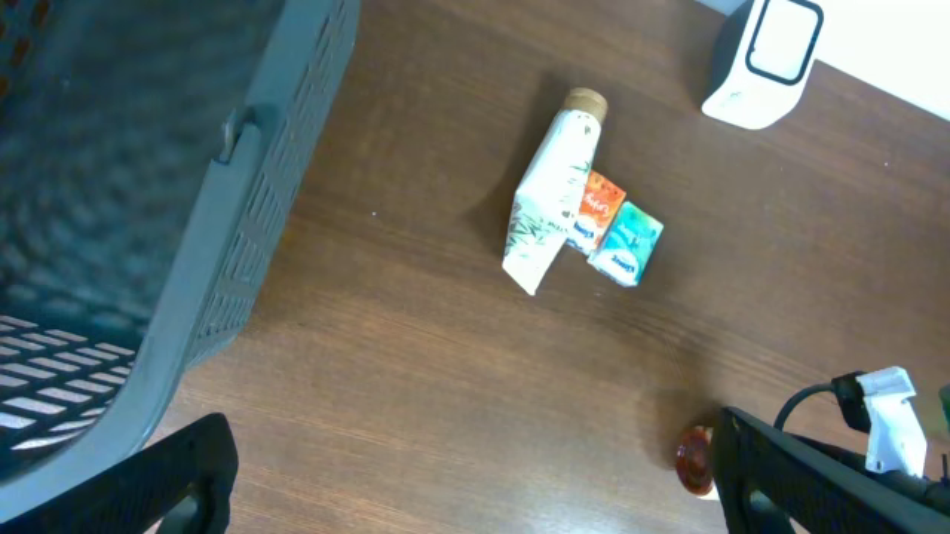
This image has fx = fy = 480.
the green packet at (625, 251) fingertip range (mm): 425
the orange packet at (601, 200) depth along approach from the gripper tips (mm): 404
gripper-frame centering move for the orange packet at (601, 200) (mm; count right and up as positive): 128, -83
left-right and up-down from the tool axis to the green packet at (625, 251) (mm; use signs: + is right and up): 150, -128
